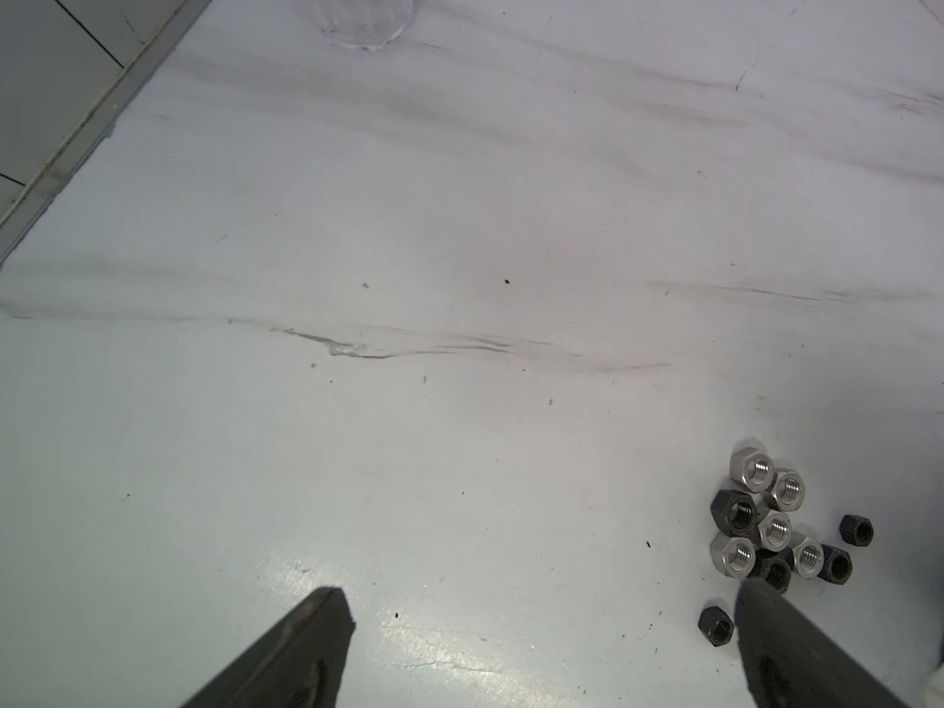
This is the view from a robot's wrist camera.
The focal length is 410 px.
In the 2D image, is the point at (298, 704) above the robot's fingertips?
No.
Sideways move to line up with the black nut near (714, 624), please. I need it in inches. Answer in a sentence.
The left-right offset of the black nut near (714, 624) with respect to the end effector is 4.6 inches to the right.
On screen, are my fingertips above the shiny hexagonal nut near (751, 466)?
No.
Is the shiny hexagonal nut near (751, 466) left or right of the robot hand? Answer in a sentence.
Relative to the end effector, the shiny hexagonal nut near (751, 466) falls on the right.
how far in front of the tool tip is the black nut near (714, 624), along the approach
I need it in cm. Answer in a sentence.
Projected onto the approach axis, the distance from the fingertips to the black nut near (714, 624) comes to 9.6 centimetres.
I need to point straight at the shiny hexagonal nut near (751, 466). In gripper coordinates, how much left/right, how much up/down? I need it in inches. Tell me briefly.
It's 5.8 inches to the right and 3.4 inches down.
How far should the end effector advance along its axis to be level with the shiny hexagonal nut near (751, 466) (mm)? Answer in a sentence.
In the gripper's forward direction, the gap from the tips to the shiny hexagonal nut near (751, 466) measures 148 millimetres.
